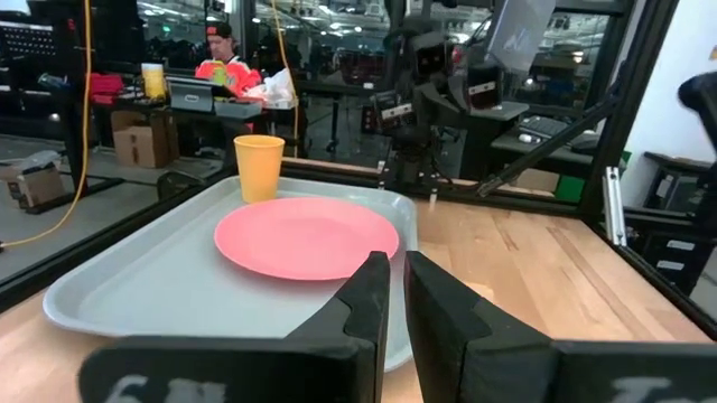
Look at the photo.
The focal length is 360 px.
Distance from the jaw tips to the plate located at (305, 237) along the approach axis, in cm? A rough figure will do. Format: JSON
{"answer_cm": 37}
